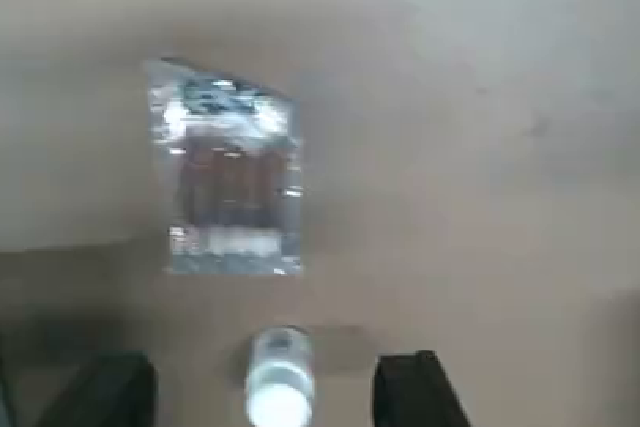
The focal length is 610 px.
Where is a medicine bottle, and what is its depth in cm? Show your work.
Pixel: (278, 382)
Edges: (245, 382), (314, 382)
Size in pixels = 314 − 245 = 69 px
Real size ≈ 3.6 cm
Depth = focal length × real size ÷ size in pixels = 610 × 3.6 ÷ 69 = 31.8 cm
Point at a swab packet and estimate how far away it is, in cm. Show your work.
Pixel: (223, 181)
Edges: (223, 72), (229, 271)
Size in pixels = √((229 − 223)² + (271 − 72)²) = 199 px
Real size ≈ 11.0 cm
Depth = focal length × real size ÷ size in pixels = 610 × 11.0 ÷ 199 = 33.7 cm
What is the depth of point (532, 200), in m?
0.332
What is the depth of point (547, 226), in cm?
33.5
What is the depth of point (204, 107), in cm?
31.8
